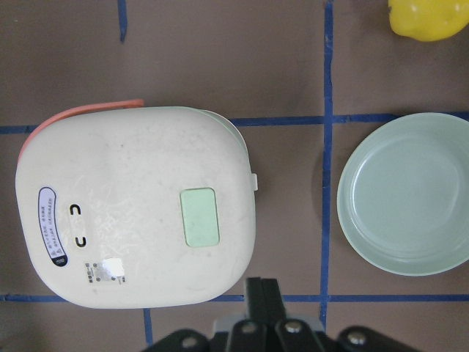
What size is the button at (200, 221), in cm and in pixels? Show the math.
Real size ≈ 4.5 cm
Opposite edges: (196, 188), (203, 246)
Size in pixels = √((203 - 196)² + (246 - 188)²) = 58 px
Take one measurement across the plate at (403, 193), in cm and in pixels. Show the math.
Real size ≈ 19.7 cm
Opposite edges: (403, 116), (403, 274)
Size in pixels = 274 - 116 = 158 px
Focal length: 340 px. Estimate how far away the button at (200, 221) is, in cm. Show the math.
Distance from the camera = focal length × real size / size in pixels = 340 × 4.5 / 58 = 26.4 cm
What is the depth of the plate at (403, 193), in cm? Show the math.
Distance from the camera = focal length × real size / size in pixels = 340 × 19.7 / 158 = 42.4 cm
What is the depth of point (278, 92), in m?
0.410
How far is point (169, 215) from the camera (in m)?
0.251
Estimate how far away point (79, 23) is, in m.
0.406
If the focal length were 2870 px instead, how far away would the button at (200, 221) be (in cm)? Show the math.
Distance from the camera = focal length × real size / size in pixels = 2870 × 4.5 / 58 = 222.7 cm
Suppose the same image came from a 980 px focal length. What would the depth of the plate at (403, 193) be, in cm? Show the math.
Distance from the camera = focal length × real size / size in pixels = 980 × 19.7 / 158 = 122.2 cm
